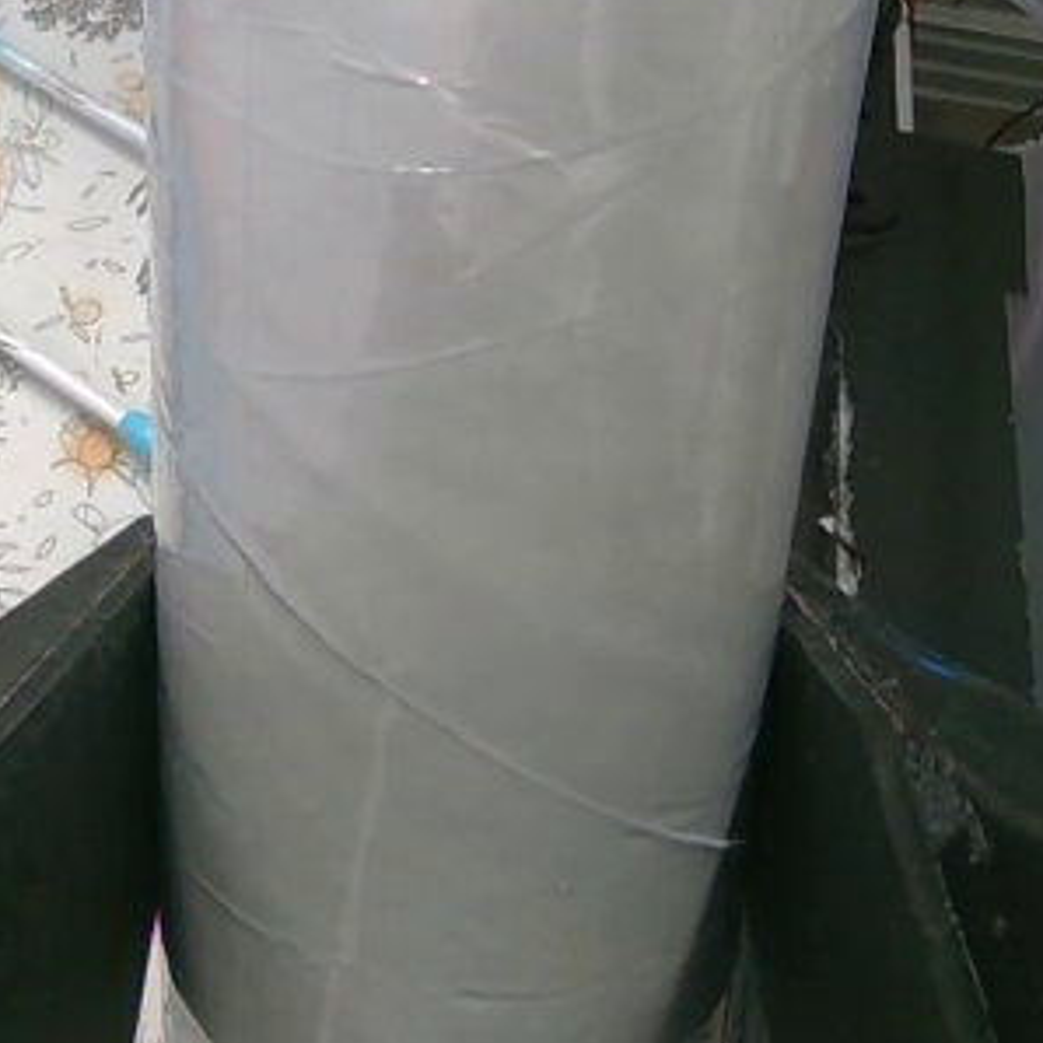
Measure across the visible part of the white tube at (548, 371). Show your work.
True size ≈ 4.9 cm
Edges: (162, 371), (813, 371)
Size in the image = 813 − 162 = 651 px
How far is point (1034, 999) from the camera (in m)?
0.062
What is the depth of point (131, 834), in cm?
11.5
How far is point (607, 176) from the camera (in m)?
0.087
